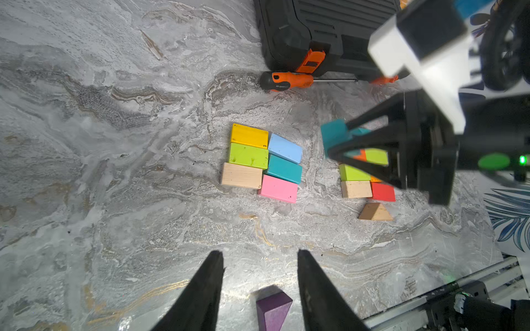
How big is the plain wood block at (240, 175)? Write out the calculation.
Physical size ≈ 5.9 cm
Opposite edges: (221, 173), (261, 178)
Size in pixels = √((261 − 221)² + (178 − 173)²) = 40 px
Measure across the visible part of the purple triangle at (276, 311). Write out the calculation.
Physical size ≈ 4.0 cm
Opposite edges: (257, 313), (288, 310)
Size in pixels = √((288 − 257)² + (313 − 310)²) = 31 px
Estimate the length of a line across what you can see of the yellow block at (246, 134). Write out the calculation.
Physical size ≈ 5.8 cm
Opposite edges: (231, 132), (268, 139)
Size in pixels = √((268 − 231)² + (139 − 132)²) = 38 px
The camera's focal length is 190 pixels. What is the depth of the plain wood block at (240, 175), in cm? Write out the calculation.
Distance from the camera = focal length × physical size / size in pixels = 190 × 5.9 / 40 = 28.0 cm
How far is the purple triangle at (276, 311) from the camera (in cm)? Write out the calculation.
Distance from the camera = focal length × physical size / size in pixels = 190 × 4.0 / 31 = 24.5 cm
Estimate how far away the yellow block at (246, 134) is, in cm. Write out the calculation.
Distance from the camera = focal length × physical size / size in pixels = 190 × 5.8 / 38 = 29.0 cm
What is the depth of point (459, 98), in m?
0.13
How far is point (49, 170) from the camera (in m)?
0.21
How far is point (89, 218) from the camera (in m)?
0.21
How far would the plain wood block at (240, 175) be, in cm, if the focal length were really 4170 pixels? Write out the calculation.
Distance from the camera = focal length × physical size / size in pixels = 4170 × 5.9 / 40 = 615.1 cm
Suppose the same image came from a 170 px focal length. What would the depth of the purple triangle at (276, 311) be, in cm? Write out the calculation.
Distance from the camera = focal length × physical size / size in pixels = 170 × 4.0 / 31 = 21.9 cm
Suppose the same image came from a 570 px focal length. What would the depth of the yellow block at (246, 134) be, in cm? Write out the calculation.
Distance from the camera = focal length × physical size / size in pixels = 570 × 5.8 / 38 = 87.0 cm
